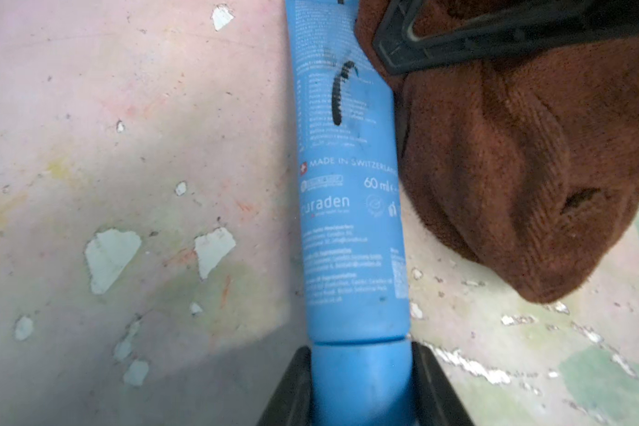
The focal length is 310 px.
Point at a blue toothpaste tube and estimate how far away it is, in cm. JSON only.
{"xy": [348, 180], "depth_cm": 9.6}
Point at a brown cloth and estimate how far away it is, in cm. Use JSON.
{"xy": [535, 145], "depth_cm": 8.8}
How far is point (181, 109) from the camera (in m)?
0.12
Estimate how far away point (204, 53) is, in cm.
12.8
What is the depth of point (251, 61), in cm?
12.8
